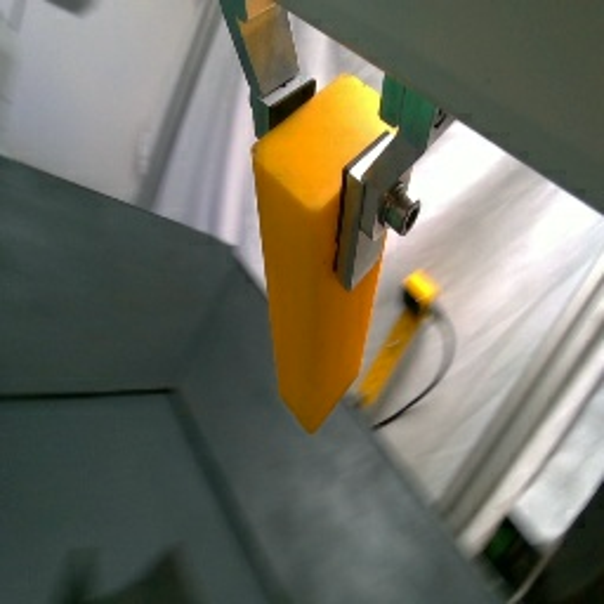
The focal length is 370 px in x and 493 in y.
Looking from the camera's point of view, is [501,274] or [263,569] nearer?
[263,569]

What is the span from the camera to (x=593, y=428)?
1.483 feet

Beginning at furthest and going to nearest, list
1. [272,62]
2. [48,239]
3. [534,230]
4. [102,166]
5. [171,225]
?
1. [102,166]
2. [171,225]
3. [534,230]
4. [48,239]
5. [272,62]

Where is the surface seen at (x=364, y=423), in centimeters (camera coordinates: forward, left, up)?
(54.1, -10.2, -13.1)

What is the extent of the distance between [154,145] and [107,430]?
72.0cm

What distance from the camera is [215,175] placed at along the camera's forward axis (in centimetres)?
92.1

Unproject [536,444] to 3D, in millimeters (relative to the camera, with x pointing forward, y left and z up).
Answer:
(474, -313, -136)

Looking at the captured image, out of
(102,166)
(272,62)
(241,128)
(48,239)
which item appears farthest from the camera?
(102,166)

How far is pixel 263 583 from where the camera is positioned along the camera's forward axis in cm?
44.6

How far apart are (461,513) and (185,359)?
0.447 meters

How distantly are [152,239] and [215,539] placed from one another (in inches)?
13.40

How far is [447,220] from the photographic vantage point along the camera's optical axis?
59.5 cm

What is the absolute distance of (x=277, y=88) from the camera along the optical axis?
12.8cm

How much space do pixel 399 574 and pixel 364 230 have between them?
43.5cm

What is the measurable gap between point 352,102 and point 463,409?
512 mm

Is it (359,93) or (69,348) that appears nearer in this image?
(359,93)

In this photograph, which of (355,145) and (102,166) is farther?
(102,166)

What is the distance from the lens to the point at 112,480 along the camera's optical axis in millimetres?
425

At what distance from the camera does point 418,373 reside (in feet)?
1.987

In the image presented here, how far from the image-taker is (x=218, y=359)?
0.605 metres

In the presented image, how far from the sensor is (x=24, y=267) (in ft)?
1.422

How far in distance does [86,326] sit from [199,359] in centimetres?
17.8

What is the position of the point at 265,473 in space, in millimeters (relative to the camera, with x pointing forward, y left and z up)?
(509, 41, -175)
